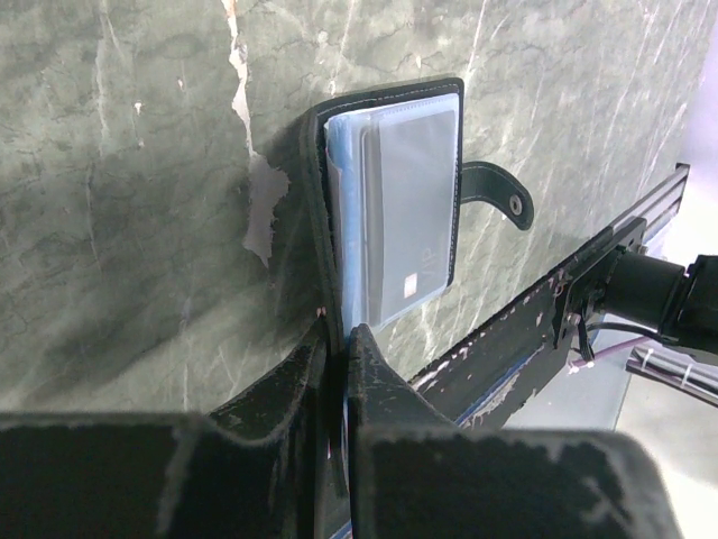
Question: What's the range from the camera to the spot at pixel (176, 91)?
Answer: The camera is 13.1 cm from the spot at pixel (176, 91).

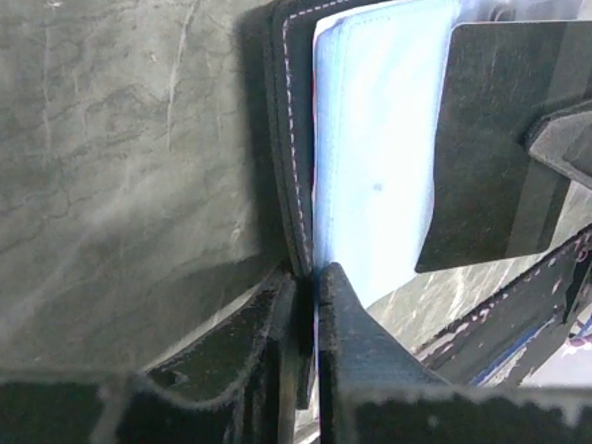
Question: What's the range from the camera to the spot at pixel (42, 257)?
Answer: The camera is 10.8 cm from the spot at pixel (42, 257).

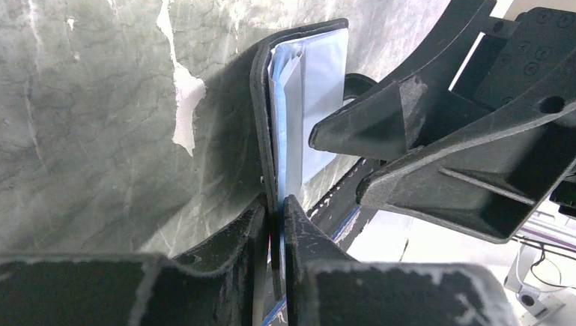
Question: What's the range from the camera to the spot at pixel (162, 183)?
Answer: The camera is 13.4 cm from the spot at pixel (162, 183).

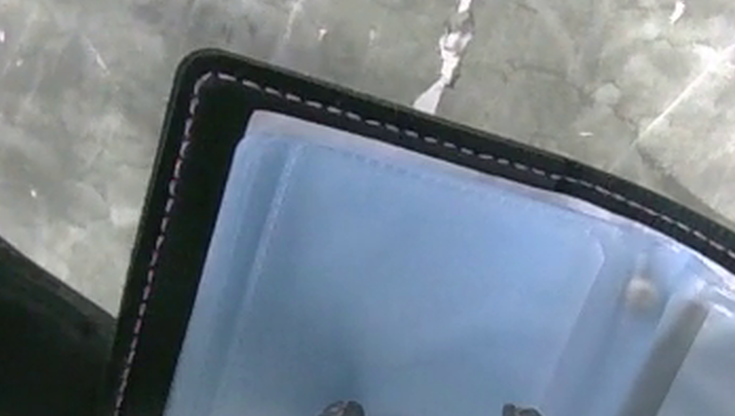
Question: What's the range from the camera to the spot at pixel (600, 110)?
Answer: The camera is 15.3 cm from the spot at pixel (600, 110).

